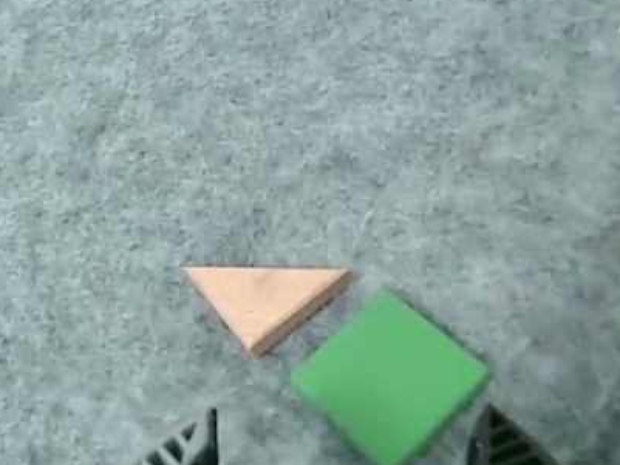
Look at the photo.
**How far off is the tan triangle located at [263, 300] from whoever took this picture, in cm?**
Approximately 18.7 centimeters.

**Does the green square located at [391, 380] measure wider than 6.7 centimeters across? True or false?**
false

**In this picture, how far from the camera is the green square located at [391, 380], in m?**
That's 0.165 meters.

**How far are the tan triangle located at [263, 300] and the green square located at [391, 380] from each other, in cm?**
Estimated: 4.3 centimeters.

